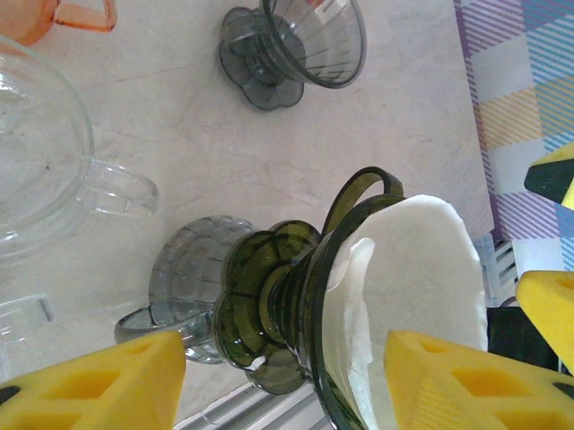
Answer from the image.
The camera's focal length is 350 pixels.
<question>Cutting the print down the middle and keeping only the right piece, would you still have most of the white coffee filter?</question>
<answer>yes</answer>
<question>After rotating the picture a whole turn, is the white coffee filter on the right or left of the green dripper?</question>
<answer>right</answer>
